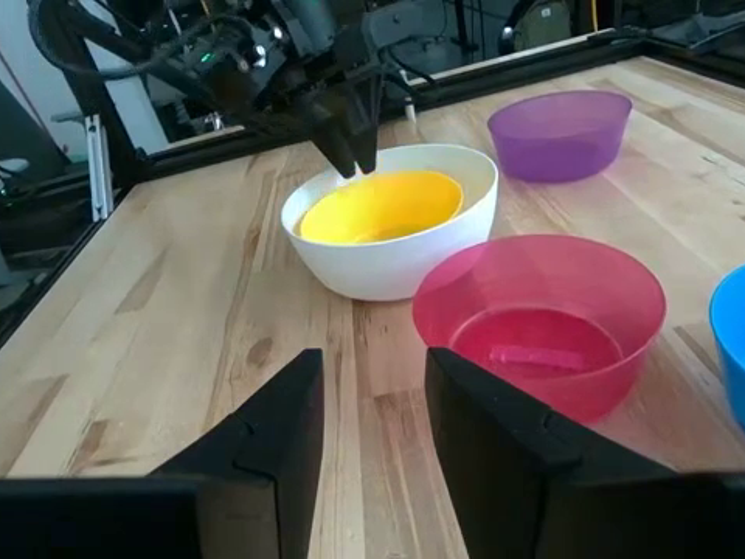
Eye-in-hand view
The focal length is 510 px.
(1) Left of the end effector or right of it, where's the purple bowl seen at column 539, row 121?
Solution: right
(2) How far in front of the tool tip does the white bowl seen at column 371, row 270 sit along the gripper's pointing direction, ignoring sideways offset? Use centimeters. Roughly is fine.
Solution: 21 centimeters
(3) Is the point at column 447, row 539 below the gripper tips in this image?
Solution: yes
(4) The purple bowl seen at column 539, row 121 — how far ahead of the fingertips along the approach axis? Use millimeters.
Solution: 390 millimeters
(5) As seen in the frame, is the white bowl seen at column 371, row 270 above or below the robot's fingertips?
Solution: above
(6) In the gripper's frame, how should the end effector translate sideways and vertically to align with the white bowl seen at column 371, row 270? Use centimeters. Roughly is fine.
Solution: 1 centimeter right / 5 centimeters down
